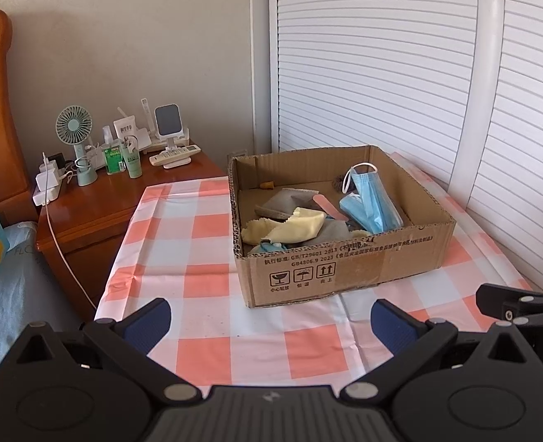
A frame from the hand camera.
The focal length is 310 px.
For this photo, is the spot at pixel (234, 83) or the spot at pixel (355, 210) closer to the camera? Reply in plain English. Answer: The spot at pixel (355, 210) is closest.
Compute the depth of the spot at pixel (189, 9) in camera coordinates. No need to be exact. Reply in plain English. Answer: Depth: 79 cm.
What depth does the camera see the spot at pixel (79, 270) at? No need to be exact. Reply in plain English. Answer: It's 61 cm away.
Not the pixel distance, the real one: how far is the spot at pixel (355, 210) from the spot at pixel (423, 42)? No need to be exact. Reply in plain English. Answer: That's roughly 41 cm.
